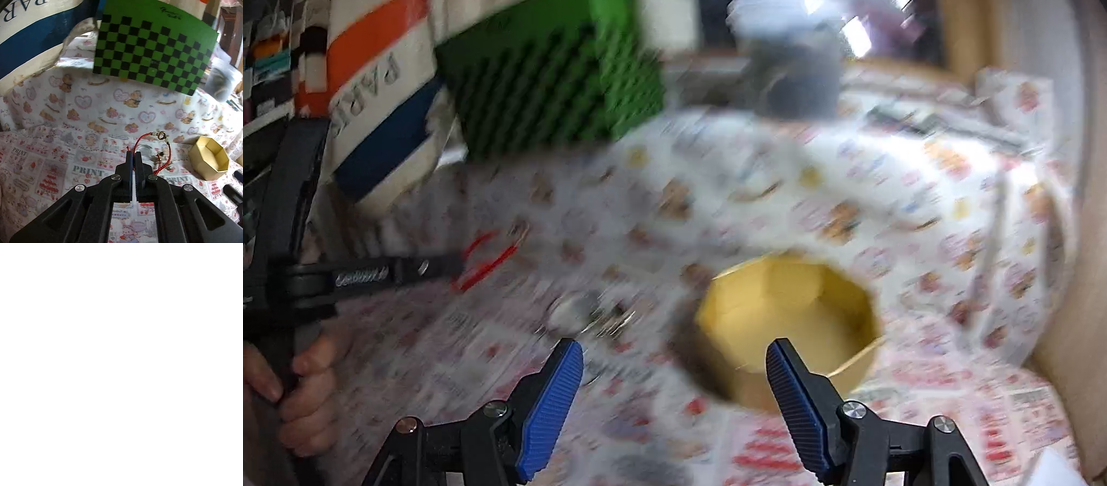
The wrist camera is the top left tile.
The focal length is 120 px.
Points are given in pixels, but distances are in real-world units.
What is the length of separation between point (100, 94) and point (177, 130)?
0.627ft

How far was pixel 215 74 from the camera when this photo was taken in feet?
0.636

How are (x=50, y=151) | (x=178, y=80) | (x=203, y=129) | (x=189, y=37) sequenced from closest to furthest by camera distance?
(x=189, y=37) < (x=178, y=80) < (x=50, y=151) < (x=203, y=129)

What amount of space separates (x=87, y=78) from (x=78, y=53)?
0.127m

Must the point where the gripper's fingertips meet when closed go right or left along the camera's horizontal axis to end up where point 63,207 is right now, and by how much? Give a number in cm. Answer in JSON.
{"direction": "left", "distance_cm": 4.8}

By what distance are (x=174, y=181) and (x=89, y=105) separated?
0.226 meters

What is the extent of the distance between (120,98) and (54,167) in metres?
0.175

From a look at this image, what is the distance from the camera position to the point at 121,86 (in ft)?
0.628

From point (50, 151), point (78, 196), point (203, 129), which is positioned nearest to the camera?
point (78, 196)

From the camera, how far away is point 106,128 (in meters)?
0.254

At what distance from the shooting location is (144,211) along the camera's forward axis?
136 millimetres

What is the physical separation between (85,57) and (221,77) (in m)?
0.339

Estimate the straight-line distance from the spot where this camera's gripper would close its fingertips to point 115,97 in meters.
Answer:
0.114

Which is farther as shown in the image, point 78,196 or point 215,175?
point 215,175

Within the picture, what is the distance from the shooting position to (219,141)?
0.913 ft

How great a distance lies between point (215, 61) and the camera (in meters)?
0.183

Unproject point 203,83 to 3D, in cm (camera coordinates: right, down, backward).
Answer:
(24.0, -11.7, -26.4)

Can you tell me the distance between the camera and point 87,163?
18.9cm

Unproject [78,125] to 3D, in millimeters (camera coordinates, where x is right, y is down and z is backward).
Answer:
(-98, 7, -250)

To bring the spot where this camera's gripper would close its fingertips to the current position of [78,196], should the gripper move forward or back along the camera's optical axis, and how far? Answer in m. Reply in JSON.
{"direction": "back", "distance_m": 0.072}

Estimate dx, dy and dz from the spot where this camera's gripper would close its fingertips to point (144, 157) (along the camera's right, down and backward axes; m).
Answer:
(0.037, 0.036, -0.099)

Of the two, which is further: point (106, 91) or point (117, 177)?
point (106, 91)

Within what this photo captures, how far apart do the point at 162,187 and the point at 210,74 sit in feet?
0.993

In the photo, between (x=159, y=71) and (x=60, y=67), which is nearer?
(x=159, y=71)

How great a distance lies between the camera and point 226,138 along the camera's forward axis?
263 millimetres

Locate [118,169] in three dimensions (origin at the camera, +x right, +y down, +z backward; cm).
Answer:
(-0.3, 4.1, -9.2)

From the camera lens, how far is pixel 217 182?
0.180 metres
